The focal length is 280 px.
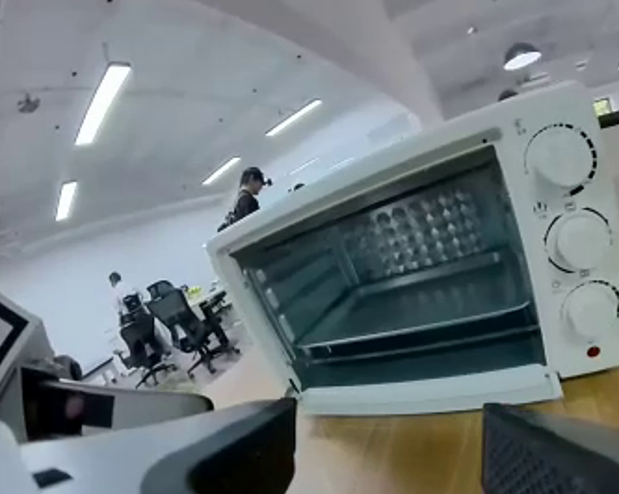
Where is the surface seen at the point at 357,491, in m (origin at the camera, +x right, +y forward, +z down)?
(0.030, 0.203, 0.225)

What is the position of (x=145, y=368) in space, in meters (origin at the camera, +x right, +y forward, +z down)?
(-2.397, 3.728, 1.642)

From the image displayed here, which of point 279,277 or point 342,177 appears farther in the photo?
point 279,277

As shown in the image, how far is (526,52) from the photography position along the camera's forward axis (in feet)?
7.920

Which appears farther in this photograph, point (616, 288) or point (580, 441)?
point (616, 288)

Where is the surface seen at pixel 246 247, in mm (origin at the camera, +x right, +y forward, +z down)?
(-78, 357, 1)

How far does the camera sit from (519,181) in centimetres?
16.2

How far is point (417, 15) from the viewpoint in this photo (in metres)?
3.165

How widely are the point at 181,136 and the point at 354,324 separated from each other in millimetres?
5257

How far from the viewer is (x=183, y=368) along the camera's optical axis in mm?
3586

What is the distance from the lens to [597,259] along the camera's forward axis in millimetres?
131

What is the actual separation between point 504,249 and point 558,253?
0.243 m

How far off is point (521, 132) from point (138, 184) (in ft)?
20.382

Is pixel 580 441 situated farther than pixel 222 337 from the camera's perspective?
No

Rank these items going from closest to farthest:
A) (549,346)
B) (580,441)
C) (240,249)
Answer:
(580,441)
(549,346)
(240,249)

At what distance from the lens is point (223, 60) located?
3.392 meters

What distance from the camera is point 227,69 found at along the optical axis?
3.599 m

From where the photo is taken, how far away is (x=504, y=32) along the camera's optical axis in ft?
10.610

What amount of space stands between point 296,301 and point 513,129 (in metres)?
0.353

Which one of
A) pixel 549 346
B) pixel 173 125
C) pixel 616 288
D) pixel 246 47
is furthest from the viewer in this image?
pixel 173 125

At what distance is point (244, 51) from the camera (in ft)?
10.976

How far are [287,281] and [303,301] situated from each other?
1.71 inches

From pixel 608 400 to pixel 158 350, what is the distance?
4479mm
